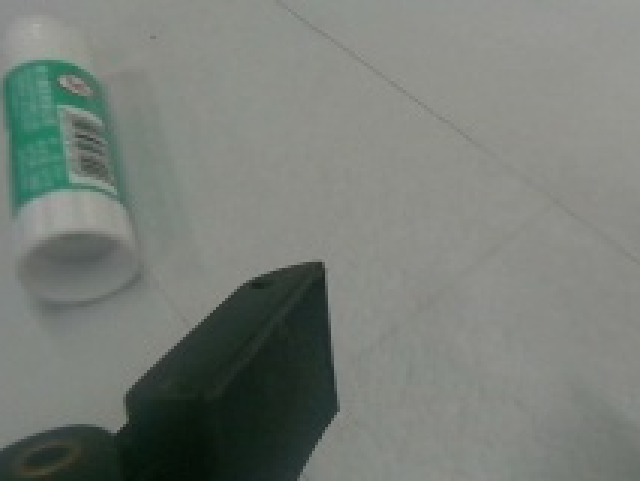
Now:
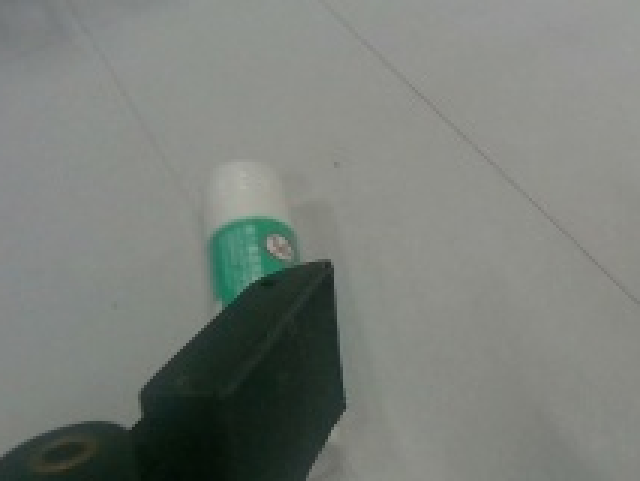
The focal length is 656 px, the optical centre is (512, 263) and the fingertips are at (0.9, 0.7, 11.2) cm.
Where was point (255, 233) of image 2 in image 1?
[47, 71]
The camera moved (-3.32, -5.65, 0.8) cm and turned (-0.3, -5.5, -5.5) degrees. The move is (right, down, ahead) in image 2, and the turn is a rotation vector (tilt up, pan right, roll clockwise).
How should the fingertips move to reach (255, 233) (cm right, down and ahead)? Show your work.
Same point in image 1: (47, 71)
Lens distortion: small
Corrected for the turn = (47, 71) rotated by (0.3, 5.5, 5.5) degrees = (154, 40)
Shift in y = 40 - 233 = -193 px
Pixels from centre = 40 - 263 = -223 px
Depth = (focal length * move down - pixels from centre * move ahead) / shift = (656 * (-5.65) - (-223) * 0.8) / (-193) = (-3706.4 - (-178.4)) / (-193) = -3528 / (-193) = 18.3 cm
Right of the camera = (x - centre x) * depth / focal length = (255 - 512) * 18.3 / 656 = -7.2 cm
Down from the camera = (y - centre y) * depth / focal length = (233 - 263) * 18.3 / 656 = -0.8 cm
Offset = (right, down, depth) - fingertips = (-7.2, -0.8, 18.3) - (0.9, 0.7, 11.2) = (-8.1, -1.5, 7.1) cm
Between the fingers? no
